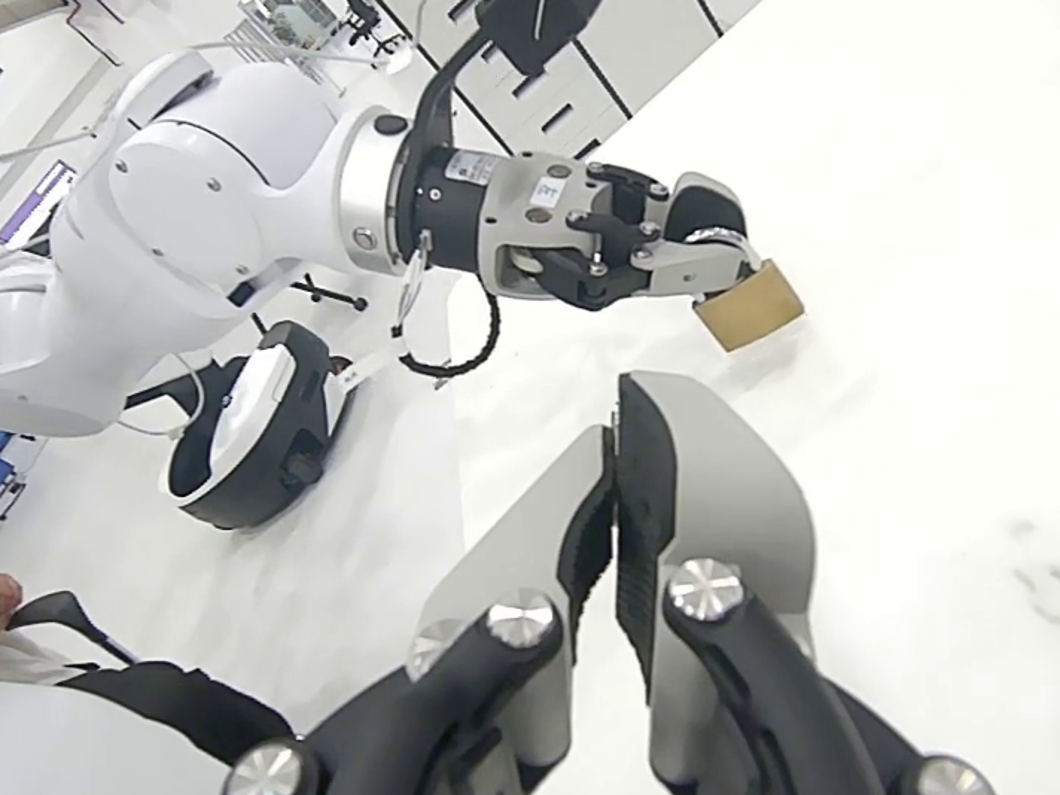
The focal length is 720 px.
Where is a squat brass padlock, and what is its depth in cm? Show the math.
Pixel: (752, 304)
Edge pixels: (711, 335), (789, 285)
Apparent span = √((789 - 711)² + (335 - 285)²) = 93 px
Physical span ≈ 4.4 cm
Distance from the camera = focal length · physical span / apparent span = 720 · 4.4 / 93 = 34.1 cm
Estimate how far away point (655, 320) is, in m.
0.441
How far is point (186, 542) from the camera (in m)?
2.917
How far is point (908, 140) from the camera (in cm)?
38.2
